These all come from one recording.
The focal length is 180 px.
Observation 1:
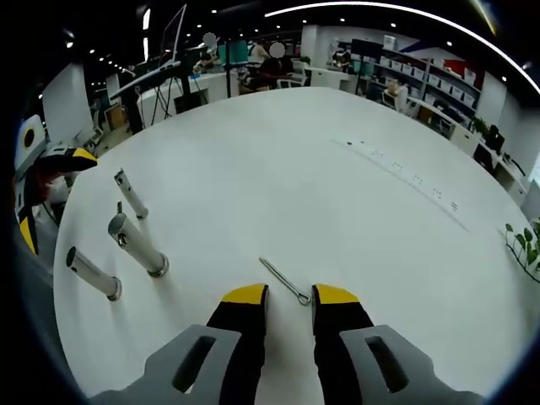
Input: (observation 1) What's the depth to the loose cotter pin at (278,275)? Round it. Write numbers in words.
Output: Thirteen centimetres
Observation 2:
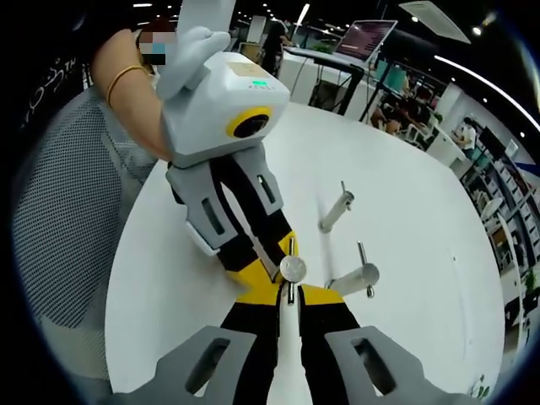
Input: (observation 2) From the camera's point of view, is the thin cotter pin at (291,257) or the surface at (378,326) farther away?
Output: The surface at (378,326)
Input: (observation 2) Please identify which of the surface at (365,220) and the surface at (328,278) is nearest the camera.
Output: The surface at (328,278)
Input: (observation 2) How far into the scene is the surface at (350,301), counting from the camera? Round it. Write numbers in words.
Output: Seventeen centimetres
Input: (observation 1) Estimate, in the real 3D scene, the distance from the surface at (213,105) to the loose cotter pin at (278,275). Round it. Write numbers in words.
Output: Fifty-six centimetres
